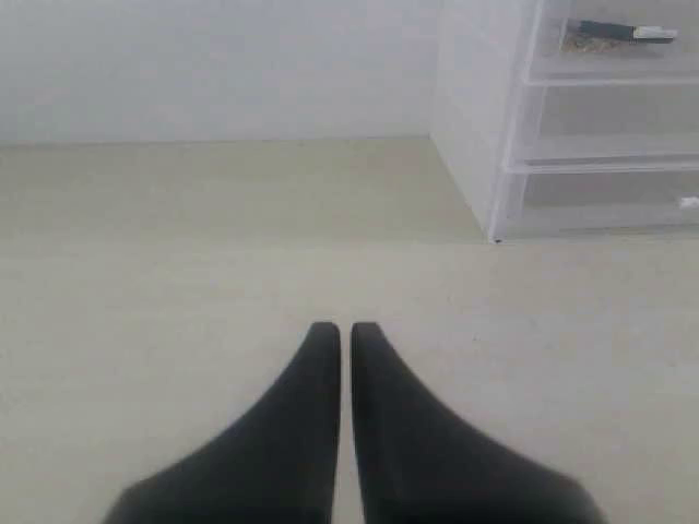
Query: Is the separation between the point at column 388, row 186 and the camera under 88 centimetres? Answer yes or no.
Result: yes
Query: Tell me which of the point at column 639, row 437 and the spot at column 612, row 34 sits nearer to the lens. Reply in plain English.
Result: The point at column 639, row 437 is nearer.
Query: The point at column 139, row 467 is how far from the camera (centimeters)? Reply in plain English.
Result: Around 30.2 centimetres.
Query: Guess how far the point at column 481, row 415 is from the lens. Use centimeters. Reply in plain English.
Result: Around 33.8 centimetres.
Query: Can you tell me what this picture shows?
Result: A dark two-fingered gripper faces a mostly empty pale beige surface, with a white wall behind it and a white unit holding a dark, light-ended object at the upper right.
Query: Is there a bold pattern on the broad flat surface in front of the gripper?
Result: No, it looks plain and pale, with only faint marks.
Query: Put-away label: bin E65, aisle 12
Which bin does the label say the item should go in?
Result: Bin E65
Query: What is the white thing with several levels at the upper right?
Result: It is a white shelf or drawer unit.
